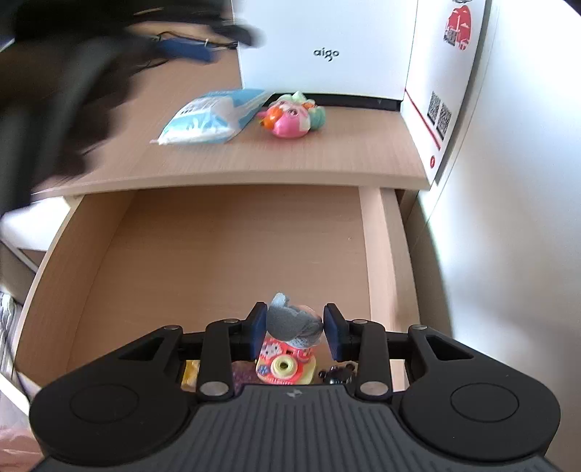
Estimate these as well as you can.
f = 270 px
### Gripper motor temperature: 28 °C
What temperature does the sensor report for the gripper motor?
28 °C

### Next: the white box at 326,44 or the open wooden drawer at 217,254, which is closer to the camera?
the white box

### Tell me the distance from the viewpoint to the blue packet at 214,115. Measure in mm.
236 mm

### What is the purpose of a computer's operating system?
An operating system manages the computer's hardware and allows other programs to run.

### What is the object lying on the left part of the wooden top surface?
A blue and white packet

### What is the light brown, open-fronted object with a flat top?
It is a wooden compartment resembling a shelf or cabinet.

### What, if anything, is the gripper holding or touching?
The gripper is holding a small, rounded grey object between its fingertips.

